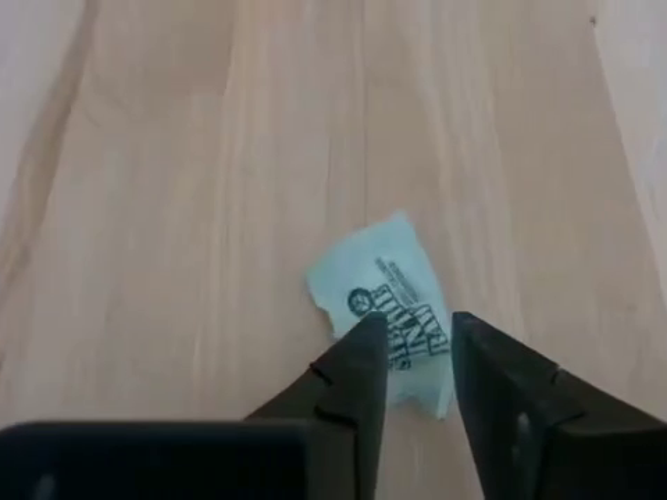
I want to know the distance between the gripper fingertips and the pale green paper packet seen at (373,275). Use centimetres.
2.4 cm
